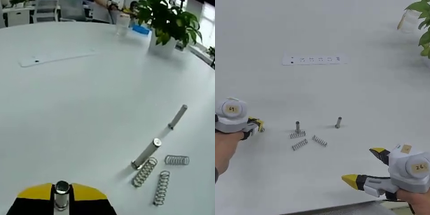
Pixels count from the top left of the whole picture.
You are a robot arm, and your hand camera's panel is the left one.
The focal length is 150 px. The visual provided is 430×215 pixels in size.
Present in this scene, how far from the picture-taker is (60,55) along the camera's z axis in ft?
1.360

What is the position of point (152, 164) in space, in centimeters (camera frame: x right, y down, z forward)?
(7.3, 8.4, 20.9)

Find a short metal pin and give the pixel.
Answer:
[62,196]

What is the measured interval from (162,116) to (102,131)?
0.155m

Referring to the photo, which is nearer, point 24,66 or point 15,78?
point 15,78

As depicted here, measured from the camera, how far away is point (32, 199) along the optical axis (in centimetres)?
6.9

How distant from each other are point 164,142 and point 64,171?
185 mm

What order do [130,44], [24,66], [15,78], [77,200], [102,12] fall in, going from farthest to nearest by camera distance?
[102,12] → [130,44] → [24,66] → [15,78] → [77,200]

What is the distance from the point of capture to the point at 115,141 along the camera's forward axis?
0.227 m

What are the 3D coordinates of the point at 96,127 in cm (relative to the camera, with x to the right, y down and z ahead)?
(-1.8, 3.2, 23.7)

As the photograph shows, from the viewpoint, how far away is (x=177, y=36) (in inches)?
25.22

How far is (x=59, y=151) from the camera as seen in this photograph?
185 millimetres

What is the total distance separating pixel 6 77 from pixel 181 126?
0.416m

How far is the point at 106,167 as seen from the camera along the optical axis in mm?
188

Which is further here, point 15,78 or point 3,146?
point 15,78

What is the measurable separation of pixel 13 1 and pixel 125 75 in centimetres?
351.8

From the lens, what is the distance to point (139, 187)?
0.179 m

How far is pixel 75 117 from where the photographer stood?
24.1 centimetres
